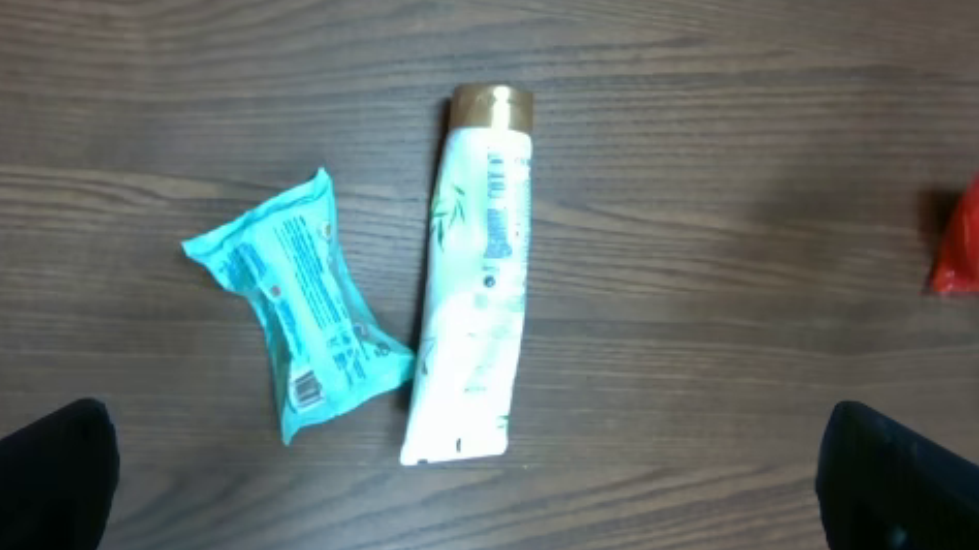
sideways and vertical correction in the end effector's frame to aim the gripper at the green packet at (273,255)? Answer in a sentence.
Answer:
Go 0.095m left and 0.107m down.
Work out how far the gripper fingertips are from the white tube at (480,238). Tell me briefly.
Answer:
Close to 0.271m.
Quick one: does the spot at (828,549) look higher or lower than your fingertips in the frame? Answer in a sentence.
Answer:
In the frame, the spot at (828,549) appears lower than the fingertips.
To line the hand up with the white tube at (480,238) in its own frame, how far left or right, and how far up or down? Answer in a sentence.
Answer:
Go 0.013m right and 0.106m down.
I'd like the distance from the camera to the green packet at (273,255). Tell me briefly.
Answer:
Roughly 0.351m from the viewpoint.
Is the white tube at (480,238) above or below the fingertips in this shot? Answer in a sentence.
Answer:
In the shot, the white tube at (480,238) is above the fingertips.
